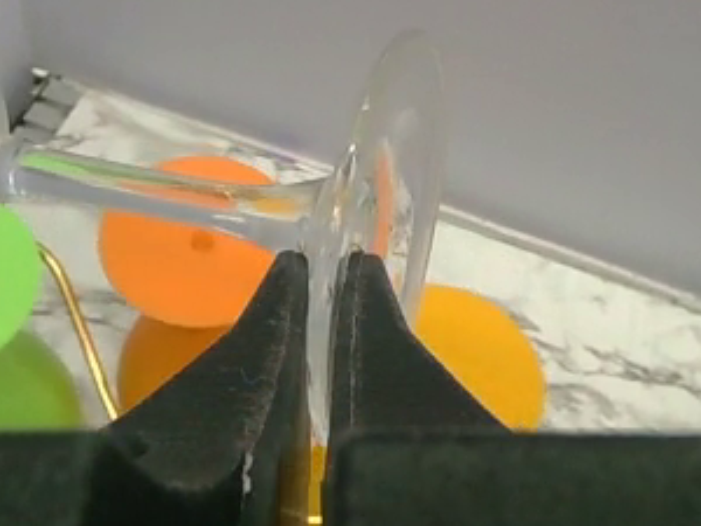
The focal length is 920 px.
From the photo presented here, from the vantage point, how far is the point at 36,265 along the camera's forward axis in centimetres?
32.6

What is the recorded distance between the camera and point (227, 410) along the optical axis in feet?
0.283

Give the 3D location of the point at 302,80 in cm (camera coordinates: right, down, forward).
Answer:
(-3.9, -14.9, 73.8)

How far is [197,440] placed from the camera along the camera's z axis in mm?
79

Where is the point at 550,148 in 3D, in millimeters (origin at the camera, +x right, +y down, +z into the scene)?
(158, -91, 716)

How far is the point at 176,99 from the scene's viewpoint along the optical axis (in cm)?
80.4

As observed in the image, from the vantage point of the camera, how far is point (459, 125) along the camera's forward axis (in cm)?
72.5

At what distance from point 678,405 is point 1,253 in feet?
1.912

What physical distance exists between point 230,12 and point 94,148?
6.82 inches

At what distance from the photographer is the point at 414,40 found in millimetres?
651

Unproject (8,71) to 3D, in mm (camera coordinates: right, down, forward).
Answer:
(-294, -165, 780)

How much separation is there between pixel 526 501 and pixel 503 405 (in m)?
0.301

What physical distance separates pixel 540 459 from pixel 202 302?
301mm

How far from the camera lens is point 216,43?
2.395 feet

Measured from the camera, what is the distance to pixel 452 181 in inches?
31.00

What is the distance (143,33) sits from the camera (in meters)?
0.748
